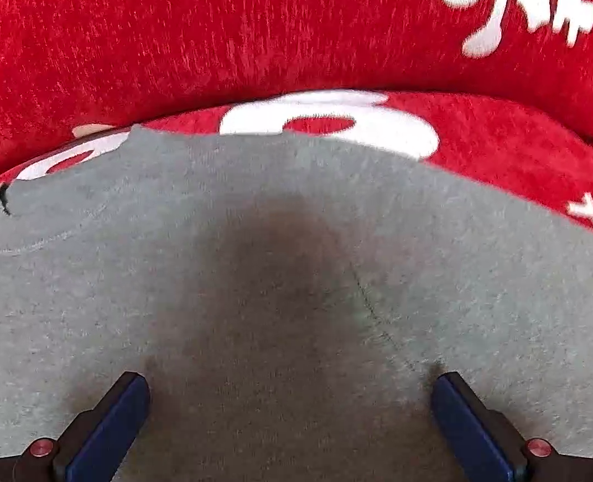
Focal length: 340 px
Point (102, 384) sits 11 centimetres from the camera.
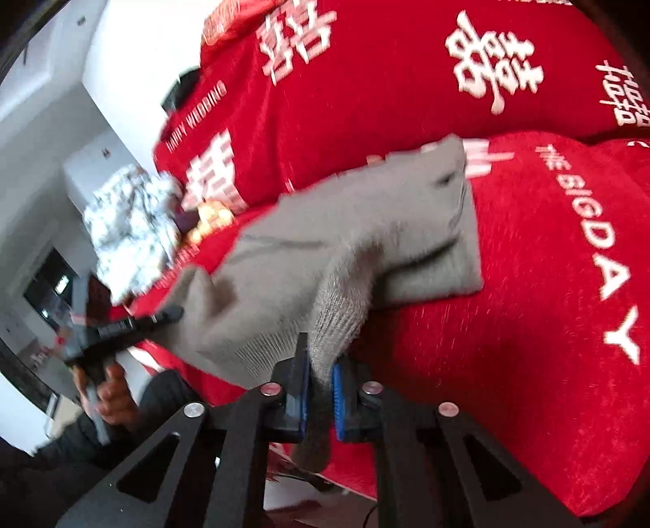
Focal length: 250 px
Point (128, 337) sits 27 centimetres from the camera.
